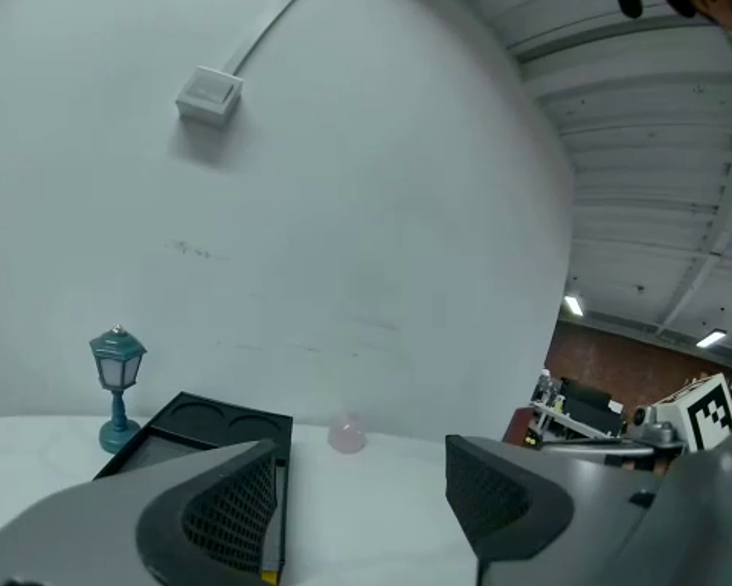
camera depth of the small pink bottle at (348, 437) (m): 0.409
measured depth of the box at (202, 425) (m): 0.248
the point at (247, 391) depth from viewpoint (m): 0.398
